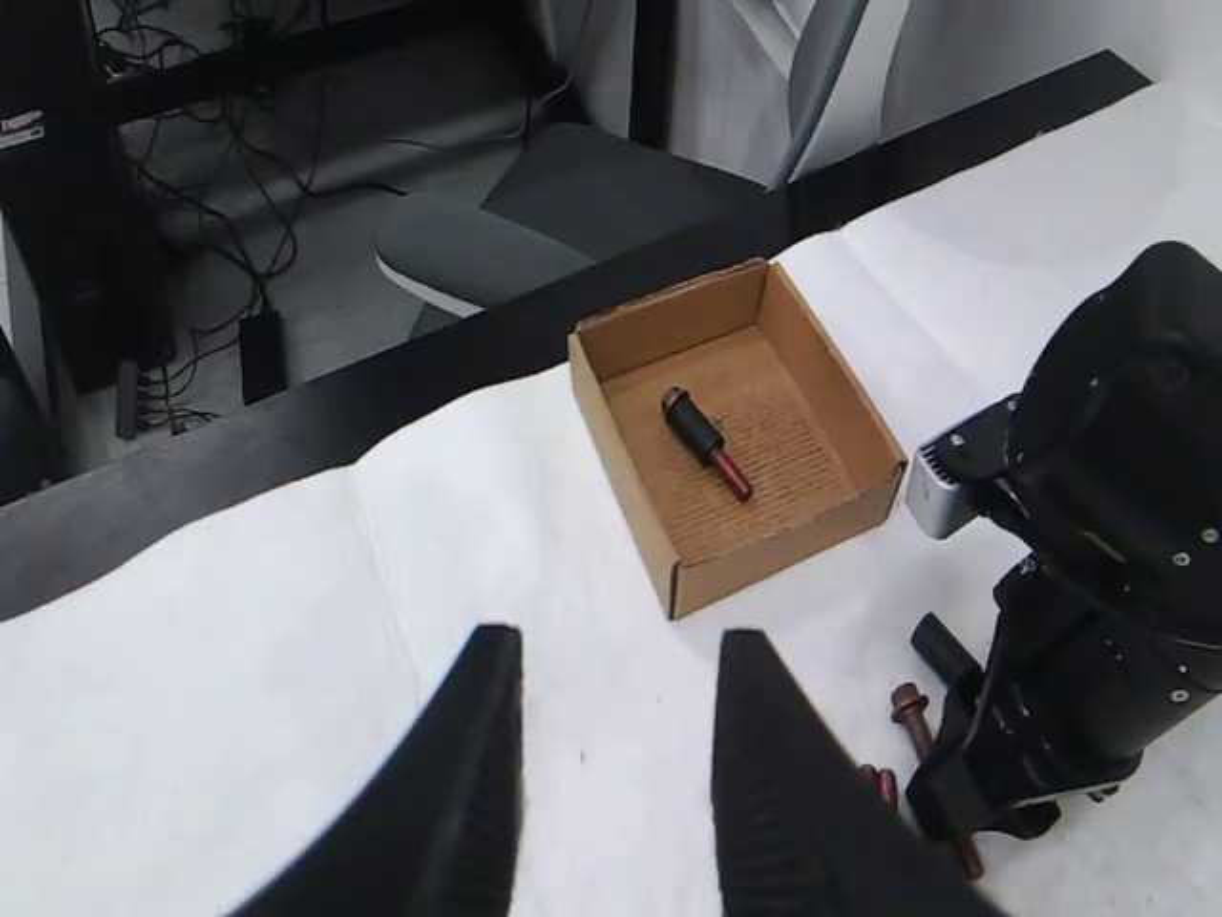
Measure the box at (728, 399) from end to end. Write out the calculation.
Physical size ≈ 17.8 cm
Opposite edges: (680, 285), (796, 561)
Size in pixels = √((796 − 680)² + (561 − 285)²) = 299 px
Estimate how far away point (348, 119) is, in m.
1.936
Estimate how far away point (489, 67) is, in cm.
209.8
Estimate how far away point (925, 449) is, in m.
0.382
